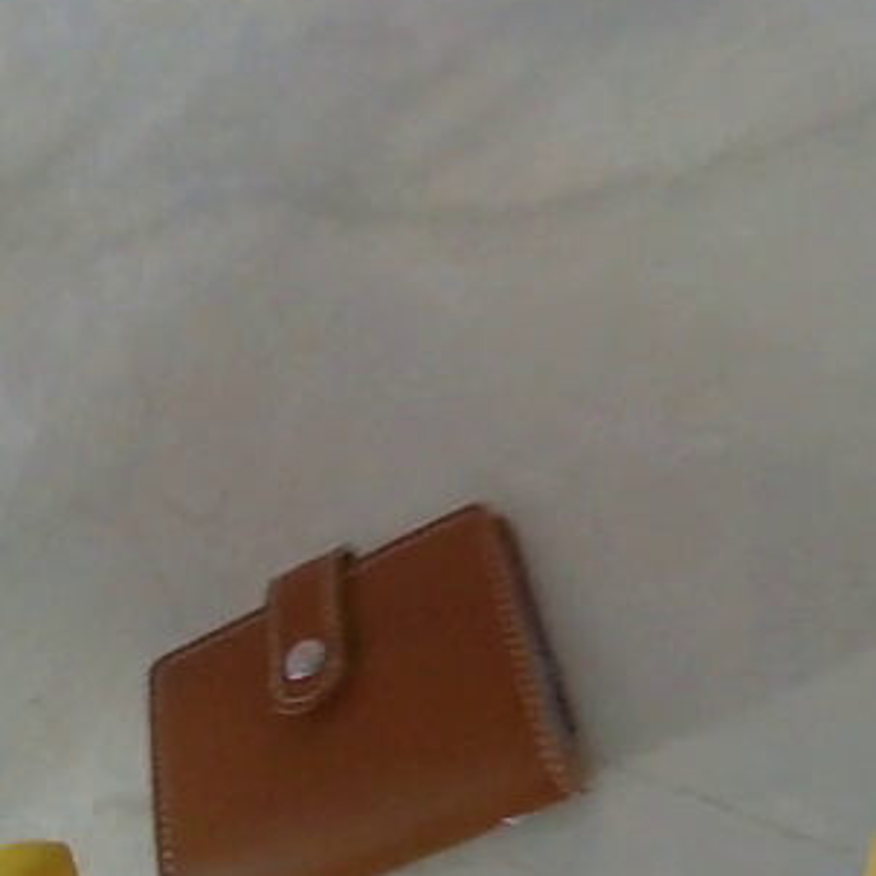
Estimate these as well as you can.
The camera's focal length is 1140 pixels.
Prompt: Is the card holder seen at (358, 720) small enough across to fit a 10 inches opening?
Response: Yep.

Prompt: what is distance of the card holder seen at (358, 720) to the camera
Response: Approximately 10 inches.

Prompt: Could you estimate how far the worktop seen at (755, 207) is from the camera?
Response: Approximately 11 inches.

